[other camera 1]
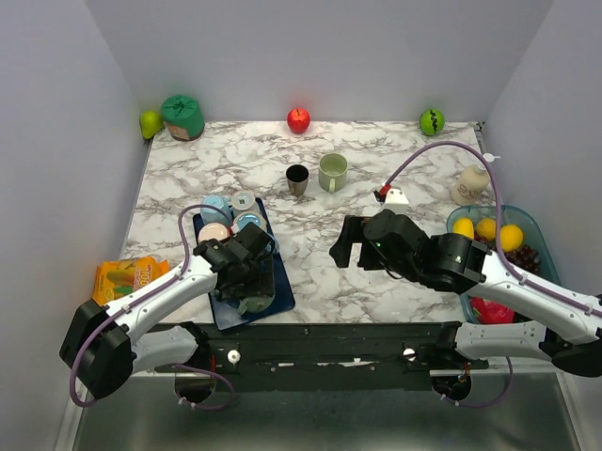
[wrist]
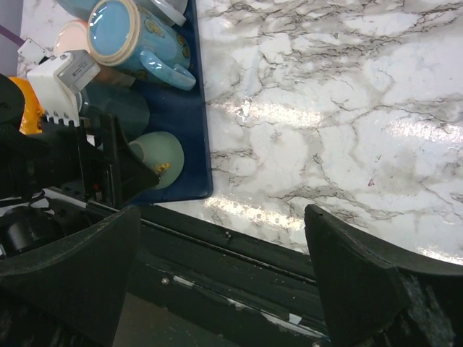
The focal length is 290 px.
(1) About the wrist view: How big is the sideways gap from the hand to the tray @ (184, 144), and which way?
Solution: left by 6.5cm
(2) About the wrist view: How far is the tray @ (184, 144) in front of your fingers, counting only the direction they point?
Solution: 23.0cm
